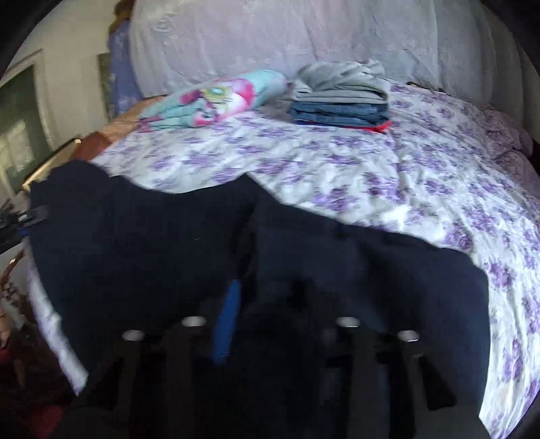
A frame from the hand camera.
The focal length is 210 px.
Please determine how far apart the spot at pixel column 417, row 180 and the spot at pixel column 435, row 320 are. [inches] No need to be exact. 9 inches.
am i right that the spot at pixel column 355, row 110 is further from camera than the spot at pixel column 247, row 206 Yep.
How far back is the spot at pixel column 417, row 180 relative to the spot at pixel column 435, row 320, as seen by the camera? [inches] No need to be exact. 6 inches.
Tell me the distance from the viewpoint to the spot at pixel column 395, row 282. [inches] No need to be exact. 4 inches.
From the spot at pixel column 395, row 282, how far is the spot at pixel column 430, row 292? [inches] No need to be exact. 1 inch.
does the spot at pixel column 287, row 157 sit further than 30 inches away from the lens Nope.
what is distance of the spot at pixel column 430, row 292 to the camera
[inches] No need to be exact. 4 inches.
